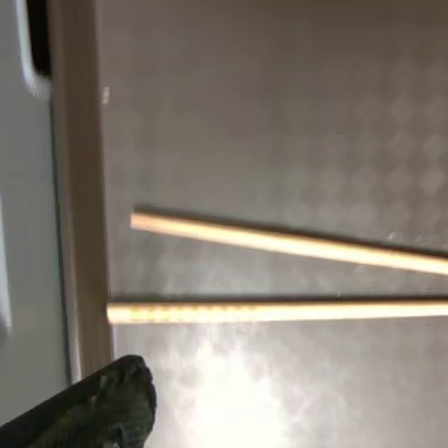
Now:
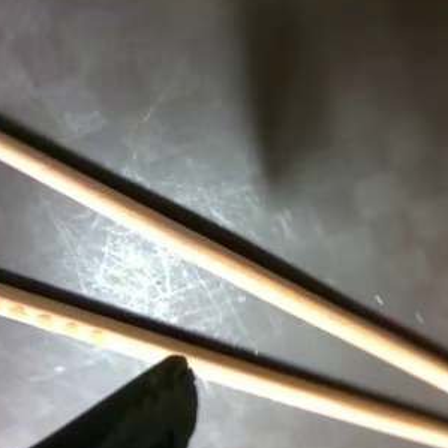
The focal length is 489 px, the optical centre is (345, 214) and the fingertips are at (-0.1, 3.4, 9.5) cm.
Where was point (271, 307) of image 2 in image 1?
[333, 262]
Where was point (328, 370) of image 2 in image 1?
[378, 289]
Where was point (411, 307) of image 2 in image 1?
[409, 233]
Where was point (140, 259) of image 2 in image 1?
[257, 262]
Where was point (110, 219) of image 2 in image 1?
[237, 245]
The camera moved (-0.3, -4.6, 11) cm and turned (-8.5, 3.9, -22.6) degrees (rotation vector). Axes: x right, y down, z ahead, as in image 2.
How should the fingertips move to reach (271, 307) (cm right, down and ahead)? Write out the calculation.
In image 1: (333, 262)
Lens distortion: small
Without the rotation = (333, 262) rotated by (8.5, -3.9, 22.6) degrees = (297, 176)
Parallax in y = 176 - 307 = -131 px
Pixels from centre = 176 - 214 = -38 px
Depth = (focal length * move down - pixels from centre * move ahead) / parallax = (489 * (-4.6) - (-38) * 11) / (-131) = (-2249.4 - (-418)) / (-131) = -1831.4 / (-131) = 14.0 cm
Right of the camera = (x - centre x) * depth / focal length = (271 - 345) * 14.0 / 489 = -2.1 cm
Down from the camera = (y - centre y) * depth / focal length = (307 - 214) * 14.0 / 489 = 2.7 cm
From the fingertips = (right, down, depth) - fingertips = (-2.1, 2.7, 14.0) - (-0.1, 3.4, 9.5) = (-2.0, -0.7, 4.5) cm
Between the fingers? no
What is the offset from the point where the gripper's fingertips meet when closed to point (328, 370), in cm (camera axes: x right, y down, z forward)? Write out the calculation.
In image 1: (378, 289)
Lens distortion: small
Without the rotation = (378, 289) rotated by (8.5, -3.9, 22.6) degrees = (328, 218)
Parallax in y = 218 - 370 = -152 px
Pixels from centre = 218 - 214 = 4 px
Depth = (focal length * move down - pixels from centre * move ahead) / parallax = (489 * (-4.6) - 4 * 11) / (-152) = (-2249.4 - 44) / (-152) = -2293.4 / (-152) = 15.1 cm
Right of the camera = (x - centre x) * depth / focal length = (328 - 345) * 15.1 / 489 = -0.5 cm
Down from the camera = (y - centre y) * depth / focal length = (370 - 214) * 15.1 / 489 = 4.8 cm
From the fingertips = (right, down, depth) - fingertips = (-0.5, 4.8, 15.1) - (-0.1, 3.4, 9.5) = (-0.4, 1.4, 5.6) cm
Between the fingers? no
